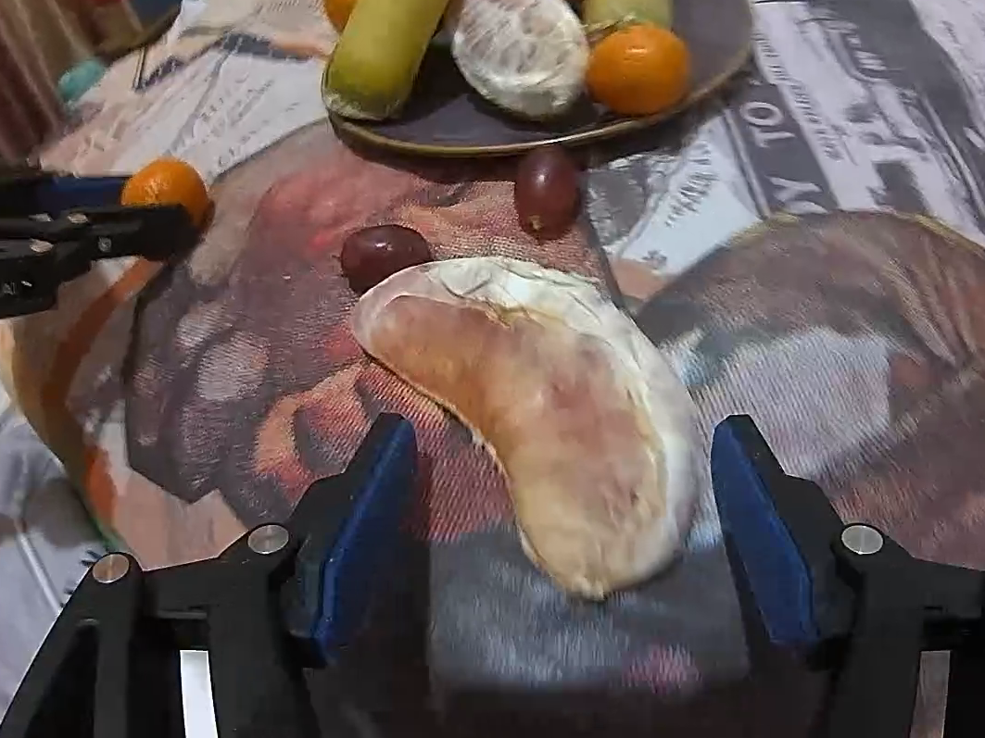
* **the peeled pomelo segment located at (585, 419) width estimate:** 41 millimeters
* **d(the dark plate located at (446, 118), the peeled pomelo segment located at (585, 419)):** 149 millimeters
